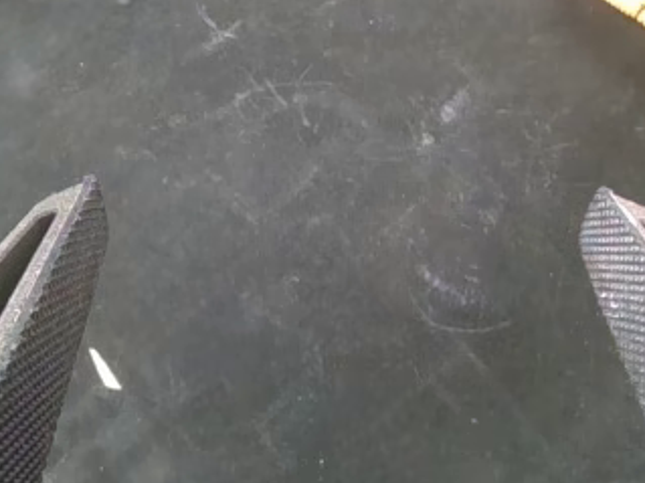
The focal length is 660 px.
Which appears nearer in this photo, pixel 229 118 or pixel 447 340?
pixel 447 340

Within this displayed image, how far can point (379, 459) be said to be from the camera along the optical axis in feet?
0.770

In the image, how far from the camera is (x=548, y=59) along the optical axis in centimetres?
28.5

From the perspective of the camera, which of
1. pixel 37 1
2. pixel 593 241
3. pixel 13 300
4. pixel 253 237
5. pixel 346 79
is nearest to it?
pixel 13 300

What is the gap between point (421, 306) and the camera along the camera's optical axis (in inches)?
9.98

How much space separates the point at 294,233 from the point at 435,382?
8.3 centimetres

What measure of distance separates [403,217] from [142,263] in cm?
11.3

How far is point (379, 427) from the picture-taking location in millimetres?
239

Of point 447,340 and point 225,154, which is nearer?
point 447,340

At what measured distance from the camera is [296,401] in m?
0.248

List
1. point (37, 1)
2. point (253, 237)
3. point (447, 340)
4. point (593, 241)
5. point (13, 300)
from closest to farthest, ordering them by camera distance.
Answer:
point (13, 300), point (593, 241), point (447, 340), point (253, 237), point (37, 1)

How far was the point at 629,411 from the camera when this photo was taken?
0.743ft

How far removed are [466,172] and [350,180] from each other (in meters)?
0.047

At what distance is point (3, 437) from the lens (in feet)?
0.287

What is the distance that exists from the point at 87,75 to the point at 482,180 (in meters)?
0.202

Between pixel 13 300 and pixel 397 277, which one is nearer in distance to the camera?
pixel 13 300

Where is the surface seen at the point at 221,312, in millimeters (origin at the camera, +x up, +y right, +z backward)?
(-29, -41, -267)

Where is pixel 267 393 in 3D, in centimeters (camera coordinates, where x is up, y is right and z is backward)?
(-5.8, -2.1, -25.1)

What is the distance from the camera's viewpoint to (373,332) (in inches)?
9.95

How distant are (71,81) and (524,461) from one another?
271 mm

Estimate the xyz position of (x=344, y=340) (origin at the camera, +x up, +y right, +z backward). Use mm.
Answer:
(-38, 8, -254)

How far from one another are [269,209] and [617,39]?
0.540ft

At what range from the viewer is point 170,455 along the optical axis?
248mm
